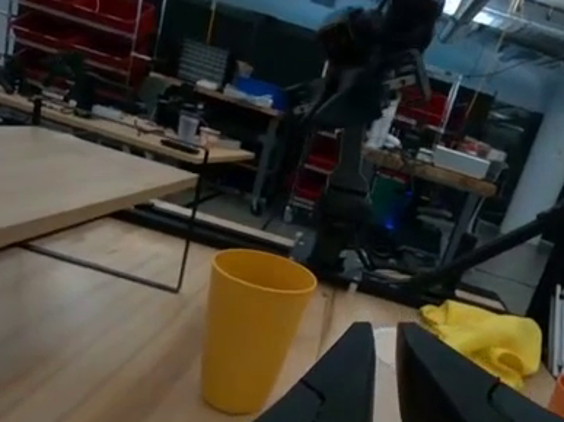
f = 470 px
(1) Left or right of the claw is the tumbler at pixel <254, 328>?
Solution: I'm going with left.
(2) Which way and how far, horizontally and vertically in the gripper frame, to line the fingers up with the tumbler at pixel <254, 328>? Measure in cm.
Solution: Move the gripper 8.2 cm left and 11.2 cm down.
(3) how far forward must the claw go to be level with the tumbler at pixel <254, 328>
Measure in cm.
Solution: The tumbler at pixel <254, 328> is 22.7 cm ahead.
